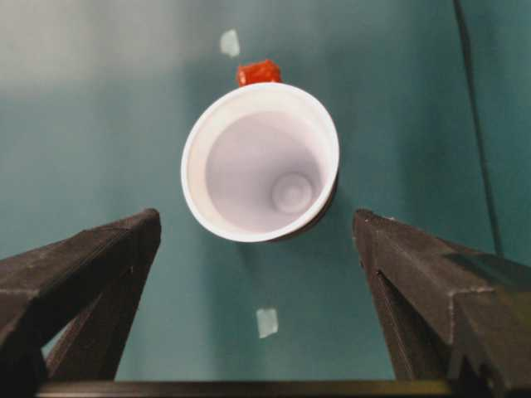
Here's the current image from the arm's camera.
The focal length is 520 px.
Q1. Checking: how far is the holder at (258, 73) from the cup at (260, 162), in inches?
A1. 2.1 inches

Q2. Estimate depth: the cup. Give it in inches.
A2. 11.8 inches

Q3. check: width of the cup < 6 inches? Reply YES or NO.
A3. YES

